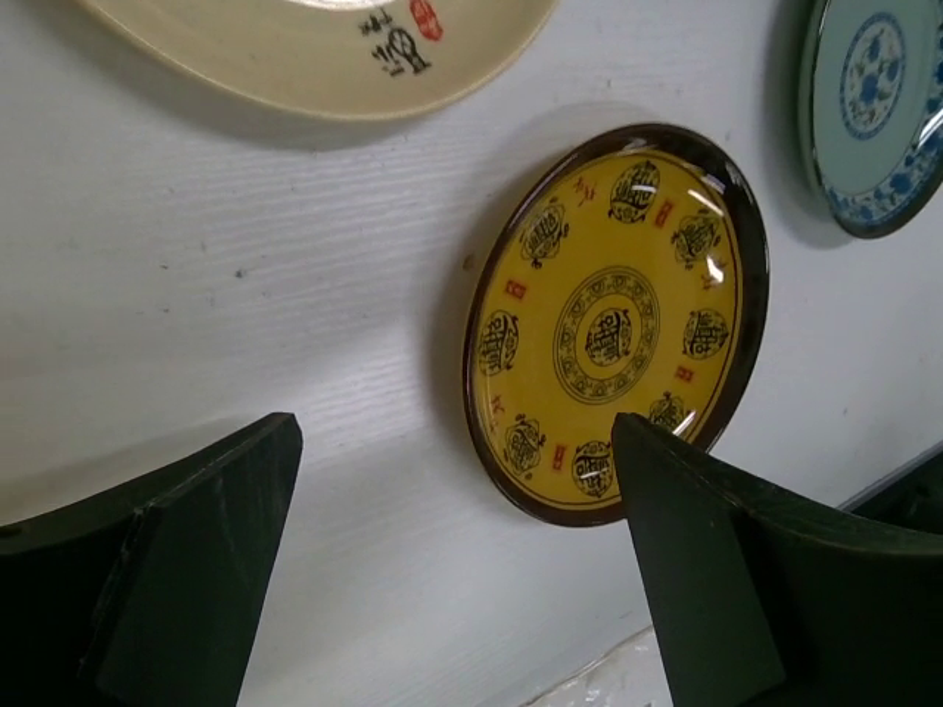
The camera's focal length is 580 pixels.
**Question:** Determine if the end effector, advanced 12 cm along its pointing direction, would still be short of the grey-blue patterned plate at (x=873, y=72).
**Answer:** yes

**Question:** Checking alignment with the grey-blue patterned plate at (x=873, y=72): does the arm go left or right?
**Answer:** Easy: right.

**Question:** For alignment with the gold plate at (x=624, y=293), would you move the gripper left or right?
**Answer:** Going by the photo, right.

**Question:** Robot, how far forward along the approach axis is the gold plate at (x=624, y=293) from your fingertips? Report lengths in cm.
**Answer:** Approximately 7.8 cm.

